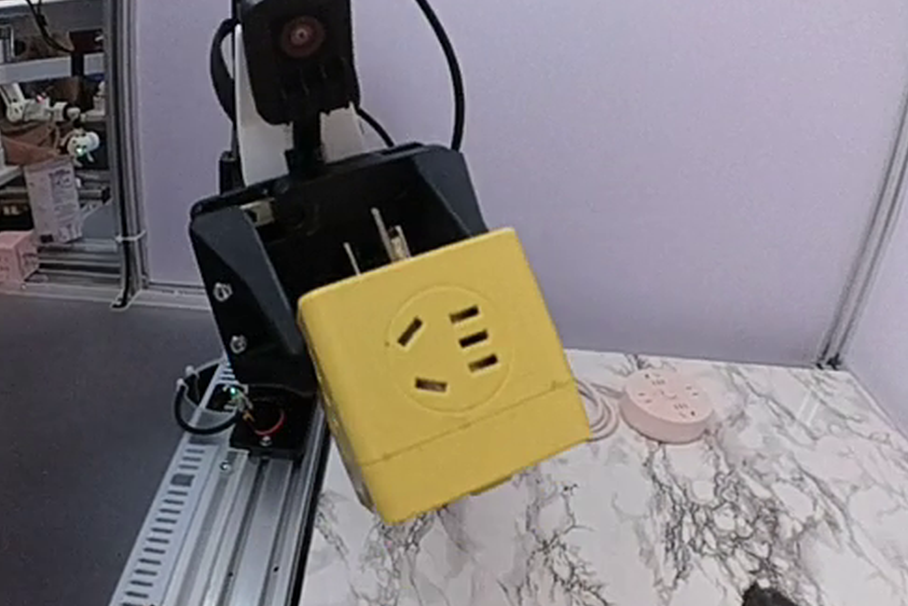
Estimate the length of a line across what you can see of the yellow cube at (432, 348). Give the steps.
Actual size ≈ 5.9 cm
Opposite edges: (401, 261), (482, 489)
Size in the image = √((482 − 401)² + (489 − 261)²) = 242 px
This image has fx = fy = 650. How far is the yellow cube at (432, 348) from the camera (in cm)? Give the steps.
Depth = focal length × actual size / size in the image = 650 × 5.9 / 242 = 15.8 cm
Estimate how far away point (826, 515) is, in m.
0.545
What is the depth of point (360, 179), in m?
0.232
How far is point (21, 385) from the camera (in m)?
0.596
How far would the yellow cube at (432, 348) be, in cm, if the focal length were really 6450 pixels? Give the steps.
Depth = focal length × actual size / size in the image = 6450 × 5.9 / 242 = 157.3 cm
